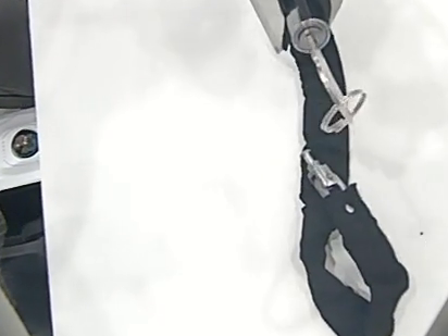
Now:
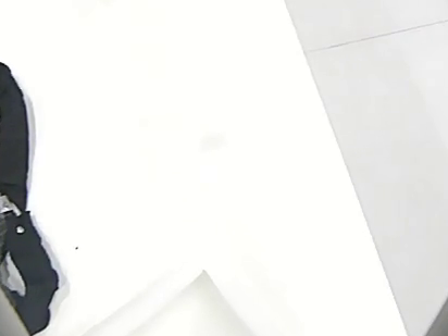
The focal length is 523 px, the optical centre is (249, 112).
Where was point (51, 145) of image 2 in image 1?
[373, 96]
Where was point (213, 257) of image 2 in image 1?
out of view
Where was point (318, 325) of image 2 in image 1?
out of view
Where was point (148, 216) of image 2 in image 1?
out of view
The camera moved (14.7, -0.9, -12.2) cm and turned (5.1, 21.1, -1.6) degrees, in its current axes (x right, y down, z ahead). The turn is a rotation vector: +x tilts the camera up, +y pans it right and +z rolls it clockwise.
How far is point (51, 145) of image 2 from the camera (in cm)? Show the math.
In image 1: (373, 96)
Lens distortion: small
With the camera's turn undone = (373, 96) rotated by (-5.1, -21.1, 1.6) degrees = (177, 144)
Disparity in x = 177 − 51 = 126 px
Pixels from centre = 177 − 249 = -72 px
Depth = (focal length × move right − pixels from centre × move ahead) / disparity = (523 × 14.7 − (-72) × (-12.2)) / 126 = (7688.1 − 878.4) / 126 = 6809.7 / 126 = 54.0 cm
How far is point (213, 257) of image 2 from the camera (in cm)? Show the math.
In image 1: out of view, so can't triangulate
Depth by eye ≈ 51.2 cm
